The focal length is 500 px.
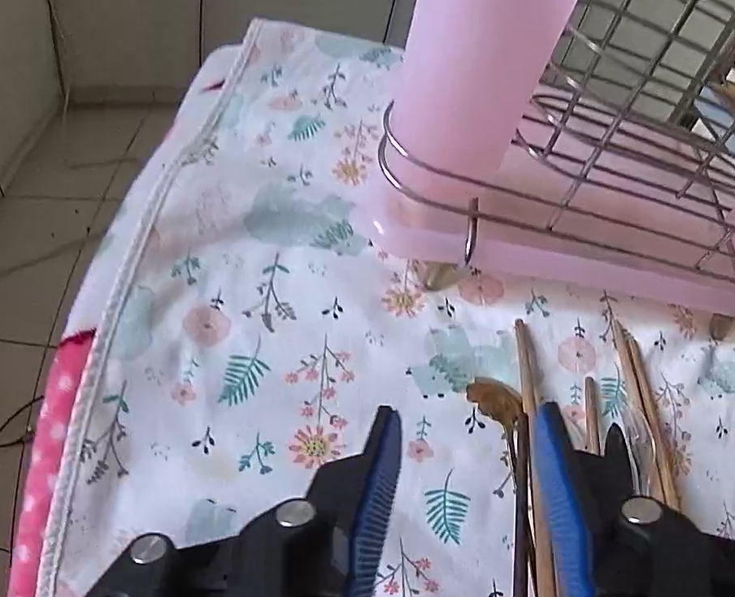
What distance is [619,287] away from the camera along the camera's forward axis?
0.24 metres

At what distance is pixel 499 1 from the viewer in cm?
14.1

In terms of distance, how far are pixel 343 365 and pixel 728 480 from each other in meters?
0.21

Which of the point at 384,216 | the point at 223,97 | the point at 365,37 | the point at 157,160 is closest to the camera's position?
the point at 384,216

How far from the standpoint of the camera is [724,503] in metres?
0.19

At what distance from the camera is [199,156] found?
26.6cm

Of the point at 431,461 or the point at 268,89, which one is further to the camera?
the point at 268,89

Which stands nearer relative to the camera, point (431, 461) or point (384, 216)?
point (431, 461)

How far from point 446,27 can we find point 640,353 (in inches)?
7.64

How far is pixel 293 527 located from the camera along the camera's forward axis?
7.5 centimetres

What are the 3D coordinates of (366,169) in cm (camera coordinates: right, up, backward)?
(-0.2, 7.6, -29.0)

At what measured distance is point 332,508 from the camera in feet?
0.27

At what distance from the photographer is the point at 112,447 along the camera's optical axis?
0.18 metres

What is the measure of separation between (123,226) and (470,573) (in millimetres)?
226

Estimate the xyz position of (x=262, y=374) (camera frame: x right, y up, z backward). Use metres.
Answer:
(-0.046, -0.032, -0.210)

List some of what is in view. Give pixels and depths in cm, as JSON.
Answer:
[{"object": "floral table", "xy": [247, 326], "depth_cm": 22.1}, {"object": "utensils", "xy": [522, 499], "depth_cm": 18.9}]

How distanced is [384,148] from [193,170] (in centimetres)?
10.2

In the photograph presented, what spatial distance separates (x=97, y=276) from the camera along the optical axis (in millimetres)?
217
